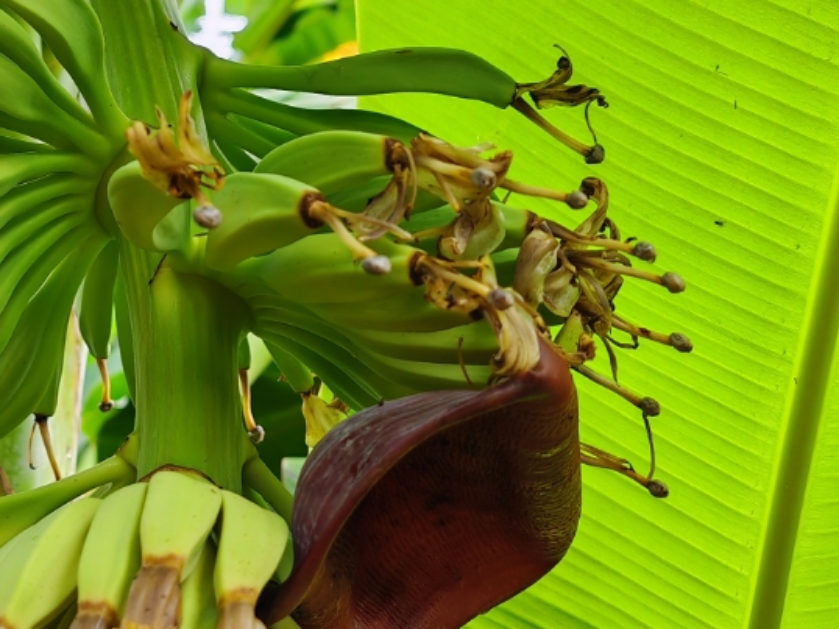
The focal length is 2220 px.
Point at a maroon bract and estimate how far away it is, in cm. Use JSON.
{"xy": [432, 515], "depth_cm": 74.8}
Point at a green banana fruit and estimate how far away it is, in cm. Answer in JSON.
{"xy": [95, 623], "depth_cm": 74.0}
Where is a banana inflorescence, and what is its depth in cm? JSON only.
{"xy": [150, 259], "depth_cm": 86.6}
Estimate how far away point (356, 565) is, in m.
0.77
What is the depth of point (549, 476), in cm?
72.5
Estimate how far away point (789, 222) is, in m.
0.97
